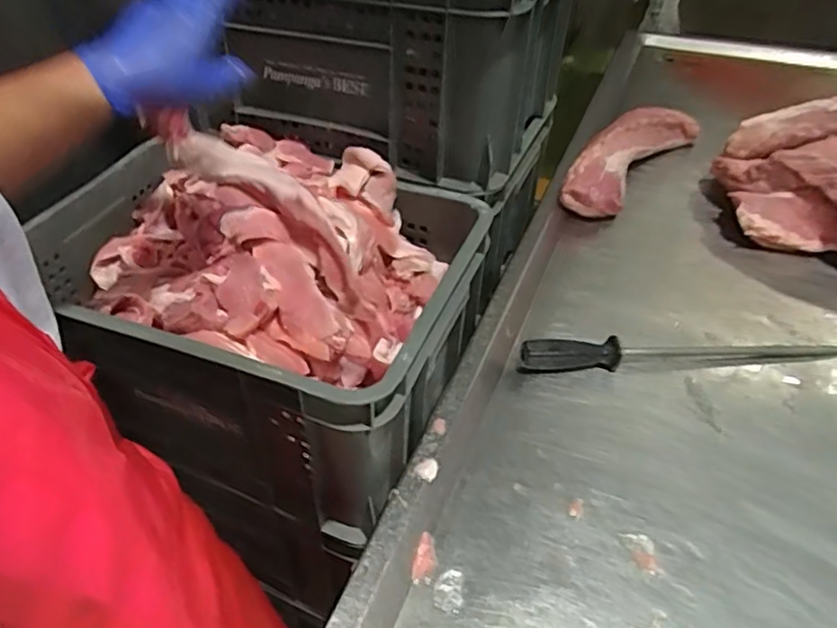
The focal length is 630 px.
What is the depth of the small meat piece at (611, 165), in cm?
112.5
